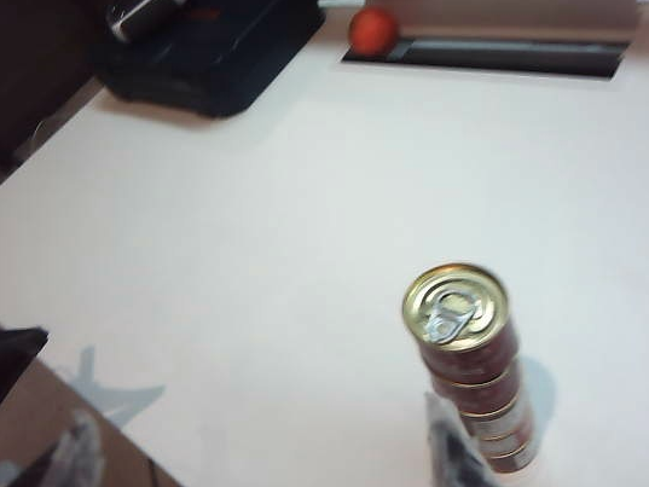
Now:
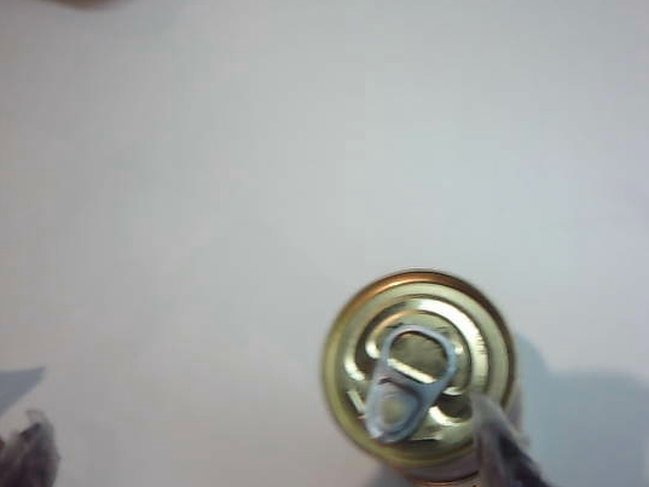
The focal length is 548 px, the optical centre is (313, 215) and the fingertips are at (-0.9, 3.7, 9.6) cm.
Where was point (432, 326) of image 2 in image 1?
[463, 290]
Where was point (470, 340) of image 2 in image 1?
[485, 297]
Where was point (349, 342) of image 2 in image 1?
[418, 298]
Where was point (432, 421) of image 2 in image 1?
[464, 332]
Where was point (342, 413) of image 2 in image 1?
[414, 332]
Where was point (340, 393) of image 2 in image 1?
[414, 321]
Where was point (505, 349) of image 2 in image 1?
[504, 300]
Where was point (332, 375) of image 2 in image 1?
[409, 313]
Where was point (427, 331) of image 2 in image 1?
[460, 292]
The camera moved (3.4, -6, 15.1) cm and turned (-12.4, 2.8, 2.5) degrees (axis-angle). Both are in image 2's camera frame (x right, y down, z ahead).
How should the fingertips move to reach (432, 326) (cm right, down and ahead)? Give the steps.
In image 1: (463, 290)
Lens distortion: small
Without the rotation = (463, 290) rotated by (12.4, -2.8, -2.5) degrees = (434, 165)
Disparity in y = 165 - 326 = -161 px
Pixels from centre = 165 - 215 = -50 px
Depth = (focal length * move down - pixels from centre * move ahead) / disparity = (548 * (-6) - (-50) * 15.1) / (-161) = (-3288 - (-755)) / (-161) = -2533 / (-161) = 15.7 cm
Right of the camera = (x - centre x) * depth / focal length = (432 - 313) * 15.7 / 548 = 3.4 cm
Down from the camera = (y - centre y) * depth / focal length = (326 - 215) * 15.7 / 548 = 3.2 cm
From the fingertips = (right, down, depth) - fingertips = (3.4, 3.2, 15.7) - (-0.9, 3.7, 9.6) = (4.3, -0.5, 6.1) cm
Between the fingers? no
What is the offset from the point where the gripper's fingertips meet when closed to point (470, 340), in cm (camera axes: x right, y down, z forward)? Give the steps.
In image 1: (485, 297)
Lens distortion: small
Without the rotation = (485, 297) rotated by (12.4, -2.8, -2.5) degrees = (456, 171)
Disparity in y = 171 - 340 = -169 px
Pixels from centre = 171 - 215 = -44 px
Depth = (focal length * move down - pixels from centre * move ahead) / disparity = (548 * (-6) - (-44) * 15.1) / (-169) = (-3288 - (-664.4)) / (-169) = -2623.6 / (-169) = 15.5 cm
Right of the camera = (x - centre x) * depth / focal length = (470 - 313) * 15.5 / 548 = 4.4 cm
Down from the camera = (y - centre y) * depth / focal length = (340 - 215) * 15.5 / 548 = 3.5 cm
From the fingertips = (right, down, depth) - fingertips = (4.4, 3.5, 15.5) - (-0.9, 3.7, 9.6) = (5.3, -0.2, 5.9) cm
Between the fingers? no
